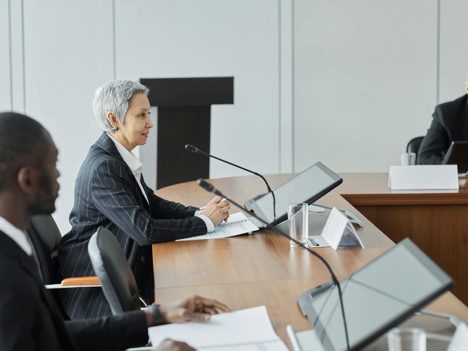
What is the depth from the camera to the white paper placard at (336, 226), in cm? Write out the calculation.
Edge pixels: (308, 244), (363, 244)
Actual span across the view ≈ 19.8 cm
Span in the image = 363 - 308 = 55 px
Focal length ≈ 1190 px
Distance = focal length × actual span / span in the image = 1190 × 19.8 / 55 = 428.4 cm
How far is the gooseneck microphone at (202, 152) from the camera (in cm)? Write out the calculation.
Edge pixels: (187, 144), (275, 213)
Actual span across the view ≈ 42.7 cm
Span in the image = √((275 - 187)² + (213 - 144)²) = 112 px
Distance = focal length × actual span / span in the image = 1190 × 42.7 / 112 = 453.7 cm
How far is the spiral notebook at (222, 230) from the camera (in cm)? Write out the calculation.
Edge pixels: (175, 240), (257, 227)
Actual span across the view ≈ 31.4 cm
Span in the image = √((257 - 175)² + (240 - 227)²) = 83 px
Distance = focal length × actual span / span in the image = 1190 × 31.4 / 83 = 450.2 cm
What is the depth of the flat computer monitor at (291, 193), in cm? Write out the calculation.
Edge pixels: (259, 217), (332, 171)
Actual span across the view ≈ 32.5 cm
Span in the image = √((332 - 259)² + (217 - 171)²) = 86 px
Distance = focal length × actual span / span in the image = 1190 × 32.5 / 86 = 449.7 cm
